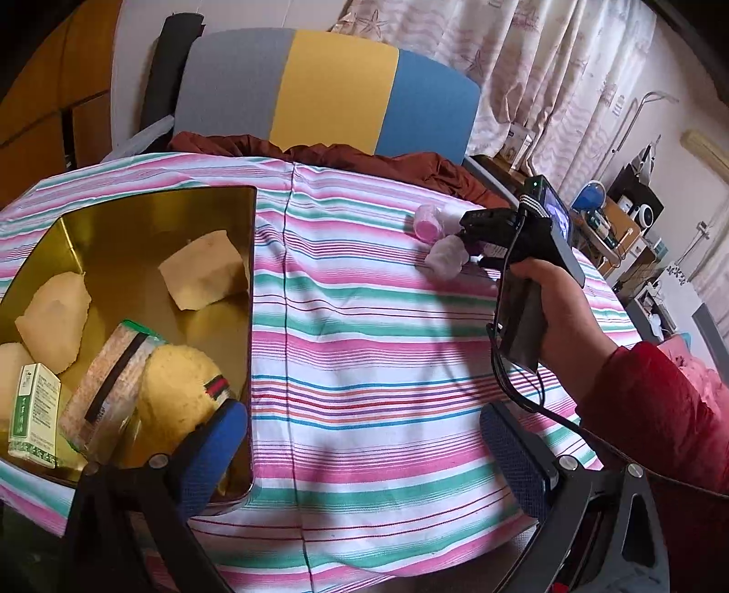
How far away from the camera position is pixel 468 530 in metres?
0.15

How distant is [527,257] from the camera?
232 mm

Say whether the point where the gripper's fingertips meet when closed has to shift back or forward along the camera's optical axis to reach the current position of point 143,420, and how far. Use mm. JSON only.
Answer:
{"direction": "back", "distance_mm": 33}

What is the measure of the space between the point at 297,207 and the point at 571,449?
1.437ft

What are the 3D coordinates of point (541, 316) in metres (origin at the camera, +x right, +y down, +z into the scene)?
(0.155, -0.002, 0.205)

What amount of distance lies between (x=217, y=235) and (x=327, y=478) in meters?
0.21

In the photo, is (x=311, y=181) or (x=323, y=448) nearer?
(x=323, y=448)

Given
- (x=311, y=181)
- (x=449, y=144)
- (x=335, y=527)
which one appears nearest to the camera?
(x=335, y=527)

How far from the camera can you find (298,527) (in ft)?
0.42

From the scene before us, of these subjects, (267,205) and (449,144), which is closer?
(267,205)

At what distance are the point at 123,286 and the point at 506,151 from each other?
1.52 metres

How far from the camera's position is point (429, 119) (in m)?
0.84

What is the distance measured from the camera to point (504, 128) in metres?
1.01

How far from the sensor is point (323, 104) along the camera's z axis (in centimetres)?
73.8

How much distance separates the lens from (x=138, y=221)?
22.9 centimetres

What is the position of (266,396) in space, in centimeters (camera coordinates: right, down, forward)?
(-6.5, 5.3, 17.7)

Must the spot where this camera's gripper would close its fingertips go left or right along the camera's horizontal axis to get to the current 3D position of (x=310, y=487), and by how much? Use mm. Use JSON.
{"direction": "left", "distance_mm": 32}

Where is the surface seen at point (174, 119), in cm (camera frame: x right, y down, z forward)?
(-66.2, -70.3, 62.9)

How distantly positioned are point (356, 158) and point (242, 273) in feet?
1.28

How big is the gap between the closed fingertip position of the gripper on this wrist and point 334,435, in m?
0.07

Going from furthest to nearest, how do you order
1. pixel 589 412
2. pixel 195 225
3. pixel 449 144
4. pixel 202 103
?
pixel 449 144
pixel 202 103
pixel 195 225
pixel 589 412

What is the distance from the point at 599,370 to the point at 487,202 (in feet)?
2.30

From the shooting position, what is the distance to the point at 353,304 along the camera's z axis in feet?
0.84

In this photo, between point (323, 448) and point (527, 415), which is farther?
point (527, 415)

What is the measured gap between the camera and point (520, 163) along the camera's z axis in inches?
42.43

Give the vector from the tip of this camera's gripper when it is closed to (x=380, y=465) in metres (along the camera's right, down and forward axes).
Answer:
(0.013, 0.064, 0.039)

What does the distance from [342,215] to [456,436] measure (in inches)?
11.58
